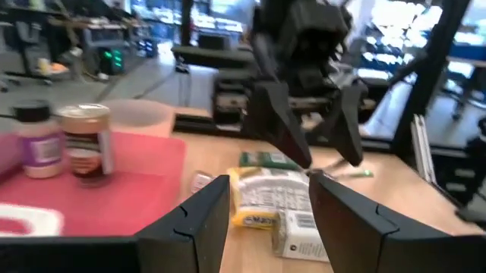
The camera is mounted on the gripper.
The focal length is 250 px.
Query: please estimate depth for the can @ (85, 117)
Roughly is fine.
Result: 0.32 m.
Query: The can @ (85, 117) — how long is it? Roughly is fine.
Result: 0.12 m.
